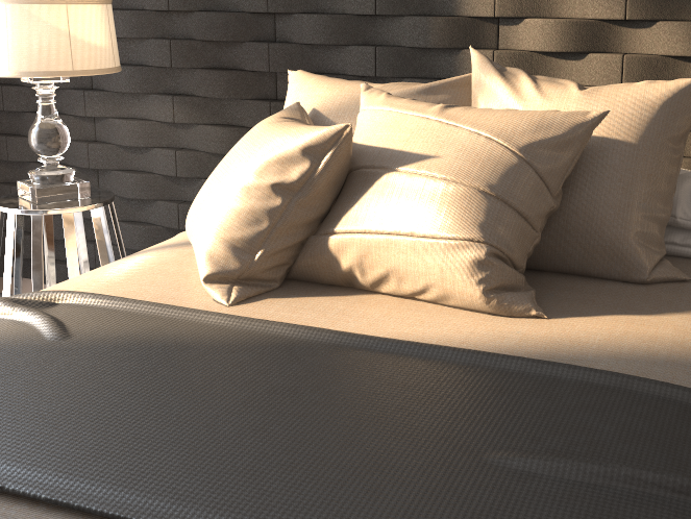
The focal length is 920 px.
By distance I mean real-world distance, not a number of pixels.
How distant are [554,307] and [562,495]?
76 centimetres

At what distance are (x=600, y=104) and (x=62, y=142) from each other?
5.70 ft

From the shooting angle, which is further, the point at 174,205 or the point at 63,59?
the point at 174,205

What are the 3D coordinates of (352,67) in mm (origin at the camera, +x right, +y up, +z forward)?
(24, 637, 3015)

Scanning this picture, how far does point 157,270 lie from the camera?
223cm

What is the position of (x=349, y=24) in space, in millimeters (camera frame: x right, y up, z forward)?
(14, 773, 2984)

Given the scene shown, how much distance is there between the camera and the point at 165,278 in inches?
84.8

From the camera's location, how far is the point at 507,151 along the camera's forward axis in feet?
6.28

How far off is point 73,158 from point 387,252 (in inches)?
82.0

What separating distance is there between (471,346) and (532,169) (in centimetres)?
44

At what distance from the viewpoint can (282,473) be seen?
126 centimetres

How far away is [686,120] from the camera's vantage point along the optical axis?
83.1 inches

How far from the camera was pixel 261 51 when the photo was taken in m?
3.14

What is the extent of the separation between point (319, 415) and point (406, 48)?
1777 mm

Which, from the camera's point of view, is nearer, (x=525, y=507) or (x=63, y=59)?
(x=525, y=507)

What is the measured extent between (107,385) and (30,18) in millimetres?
1563

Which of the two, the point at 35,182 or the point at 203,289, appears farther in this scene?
the point at 35,182

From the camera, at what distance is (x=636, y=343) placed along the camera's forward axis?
66.9 inches

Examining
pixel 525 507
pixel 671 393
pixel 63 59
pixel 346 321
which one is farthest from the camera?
pixel 63 59

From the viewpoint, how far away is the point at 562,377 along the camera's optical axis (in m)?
1.51

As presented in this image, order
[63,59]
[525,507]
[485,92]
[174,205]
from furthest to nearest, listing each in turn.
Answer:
[174,205]
[63,59]
[485,92]
[525,507]

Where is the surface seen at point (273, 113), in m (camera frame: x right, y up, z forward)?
(-0.25, 0.51, 3.17)

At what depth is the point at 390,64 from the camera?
294cm
